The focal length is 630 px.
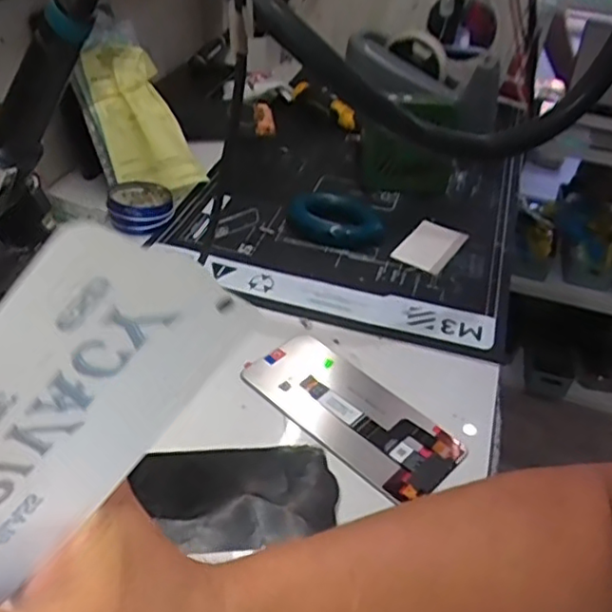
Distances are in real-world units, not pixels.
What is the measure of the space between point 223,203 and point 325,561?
0.459m

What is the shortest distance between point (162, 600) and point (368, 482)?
21.1cm

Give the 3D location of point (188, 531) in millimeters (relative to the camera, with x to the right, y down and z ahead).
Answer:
(-71, 136, 381)

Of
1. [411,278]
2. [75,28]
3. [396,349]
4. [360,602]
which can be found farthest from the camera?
[411,278]

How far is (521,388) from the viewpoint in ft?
4.925

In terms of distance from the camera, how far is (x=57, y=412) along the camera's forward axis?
18.7 centimetres

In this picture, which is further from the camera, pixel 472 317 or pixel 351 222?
pixel 351 222

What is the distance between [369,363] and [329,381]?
0.138 ft

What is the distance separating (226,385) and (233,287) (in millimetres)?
113

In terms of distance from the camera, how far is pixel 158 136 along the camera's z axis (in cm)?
65.1

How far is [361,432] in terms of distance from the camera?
1.446 ft

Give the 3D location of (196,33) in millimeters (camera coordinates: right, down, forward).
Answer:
(-166, -412, 958)

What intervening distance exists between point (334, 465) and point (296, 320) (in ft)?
0.469

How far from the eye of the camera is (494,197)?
2.347ft

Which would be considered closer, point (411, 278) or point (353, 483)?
point (353, 483)

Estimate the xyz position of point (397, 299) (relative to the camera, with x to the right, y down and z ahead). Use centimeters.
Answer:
(7.9, -0.5, 54.6)

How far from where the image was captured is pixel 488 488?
1.107ft

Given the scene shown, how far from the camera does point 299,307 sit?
53.9cm

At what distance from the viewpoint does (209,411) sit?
1.481 feet

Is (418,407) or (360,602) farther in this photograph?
(418,407)

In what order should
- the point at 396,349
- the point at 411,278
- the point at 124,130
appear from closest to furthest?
the point at 396,349
the point at 411,278
the point at 124,130

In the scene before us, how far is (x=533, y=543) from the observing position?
306mm

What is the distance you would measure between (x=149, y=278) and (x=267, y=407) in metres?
0.297
